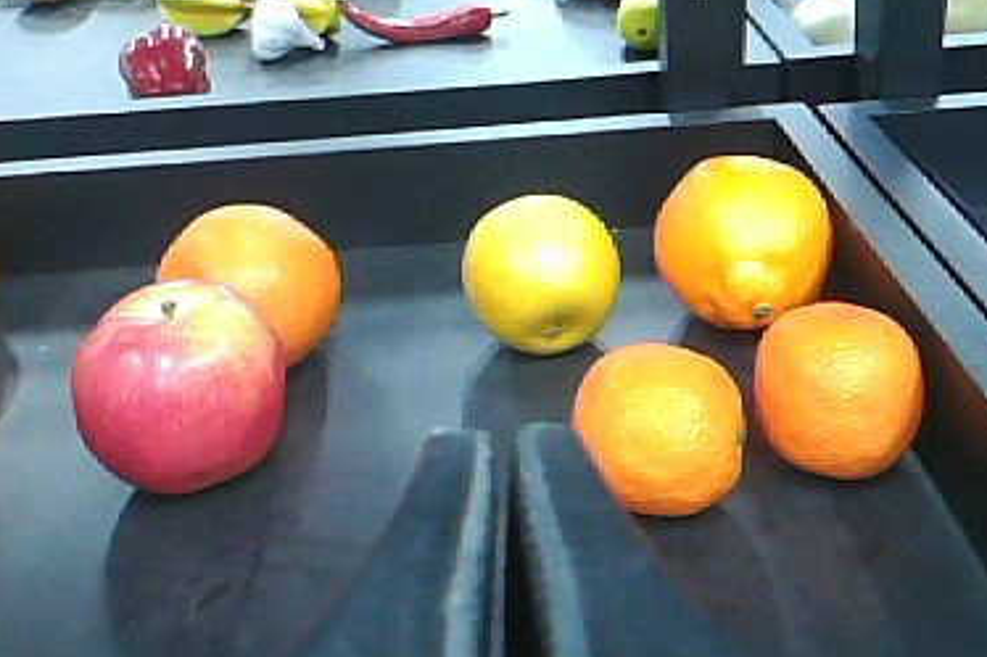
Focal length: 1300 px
Q1. width of the brighter red apple at (178,373) (centimetres)?
A1. About 9.2 cm, judging by the image.

Q2. Need depth of the brighter red apple at (178,373) from the camera. (in centimetres)
A2. Roughly 56.7 cm from the viewpoint.

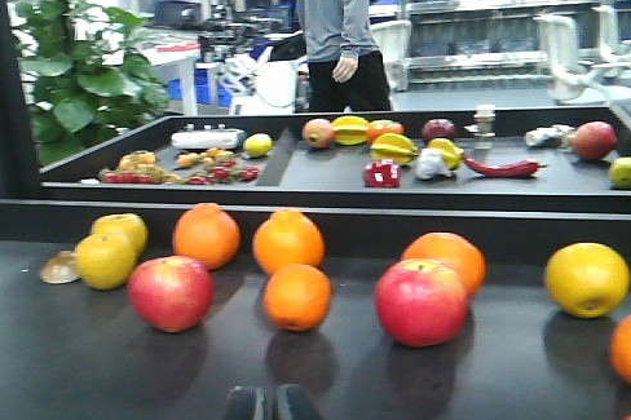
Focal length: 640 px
Q3. Need depth of the brighter red apple at (171,287) from the camera. (in centimetres)
A3. Roughly 73.0 cm from the viewpoint.

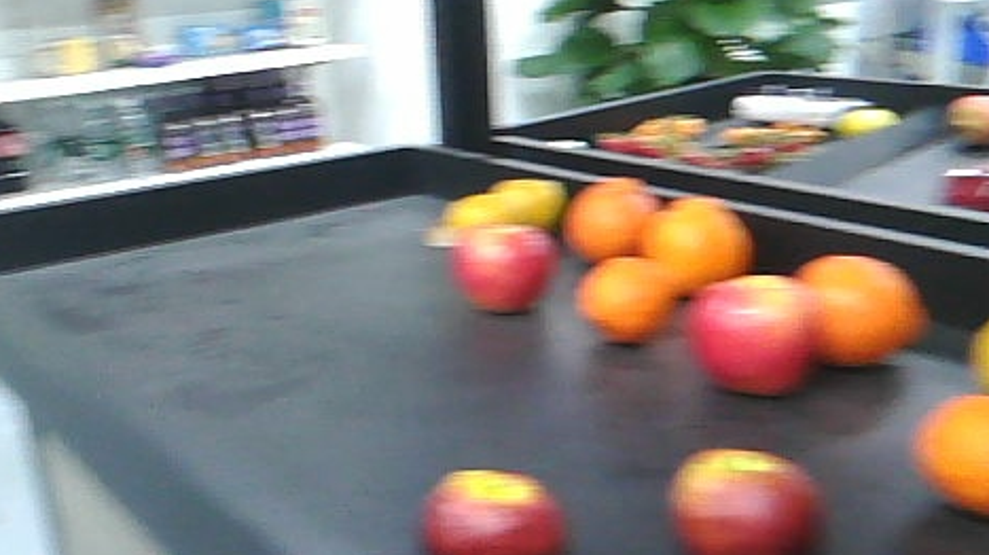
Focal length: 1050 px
Q4. Need depth of the brighter red apple at (754,320) from the camera. (in centimetres)
A4. Roughly 79.6 cm from the viewpoint.

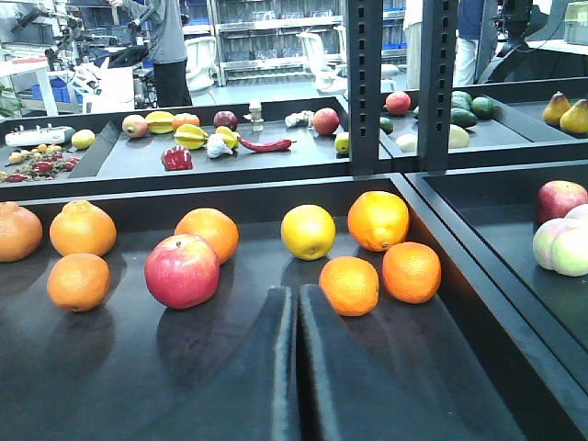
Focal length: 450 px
Q5. Need depth of the brighter red apple at (182,266) from the camera. (in centimetres)
A5. Roughly 56.8 cm from the viewpoint.

